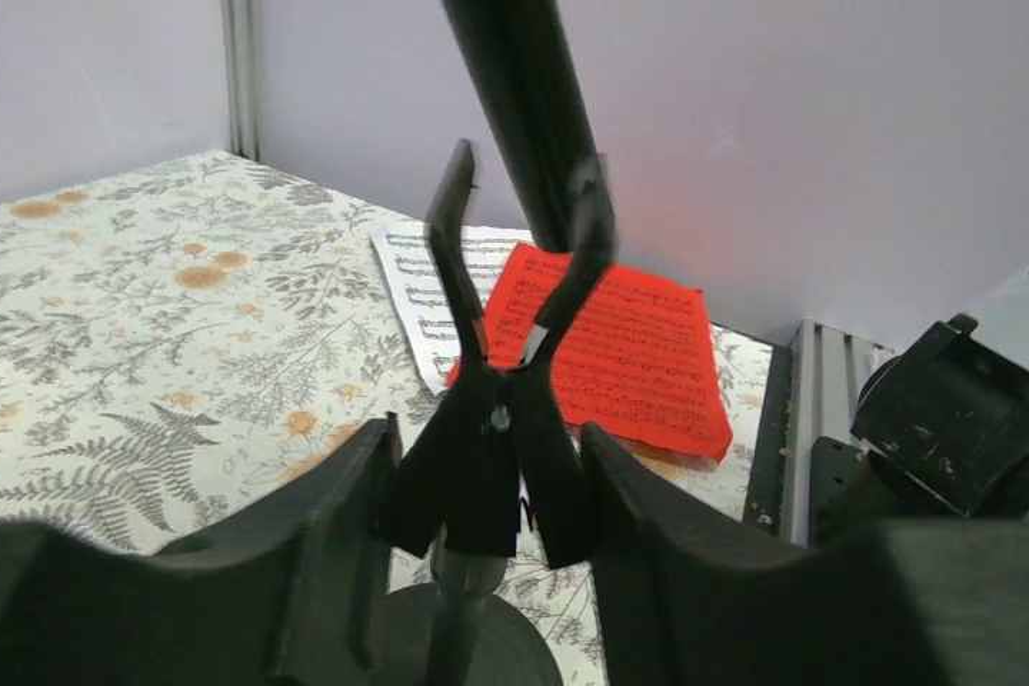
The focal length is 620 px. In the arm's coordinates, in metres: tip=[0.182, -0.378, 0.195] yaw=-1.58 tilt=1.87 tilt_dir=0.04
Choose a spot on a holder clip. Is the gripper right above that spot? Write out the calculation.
Holder clip: at (495, 443)
Spot straight below the gripper: below the picture
Error right in the picture ≈ -0.001 m
Error up in the picture ≈ -0.025 m, ignoring height (the point only appears above the landing spot because of the viewpoint)
Picture right, in the arm's axes = (cos(yaw), sin(yaw)) = (cos(-1.58), sin(-1.58)) = (-0.009, -1.000)
Picture up, in the arm's axes = (-sin(yaw), cos(yaw)) = (1.000, -0.009)
Move = error right × picture right + error up × picture up = -0.001 × (-0.009, -1.000) + (-0.025) × (1.000, -0.009) = (-0.025, 0.001) m
Goal = tip + move = (0.182, -0.378) + (-0.025, 0.001) = (0.157, -0.377) m
Length of the move = √((-0.025)² + 0.001²) = 0.025 m
Lined up (within 0.02 m)? 0.025 ≥ 0.02, so no
